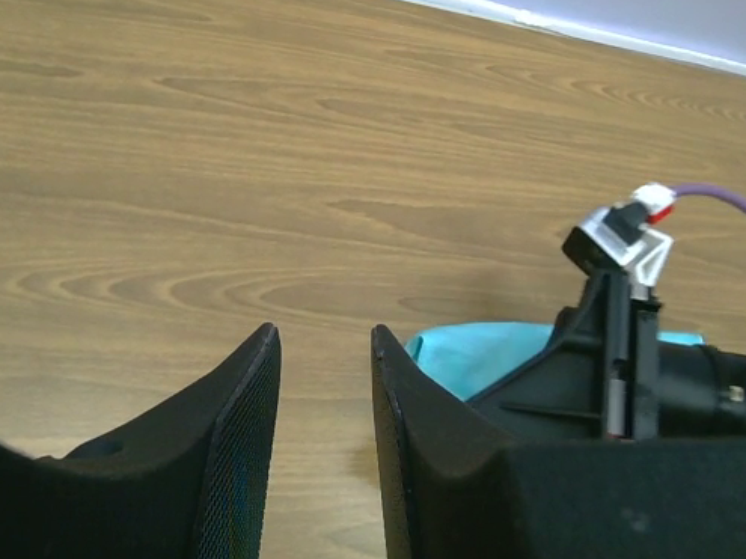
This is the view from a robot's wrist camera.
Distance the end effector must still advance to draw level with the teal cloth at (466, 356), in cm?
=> 11.0cm
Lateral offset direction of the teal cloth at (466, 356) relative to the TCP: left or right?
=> right
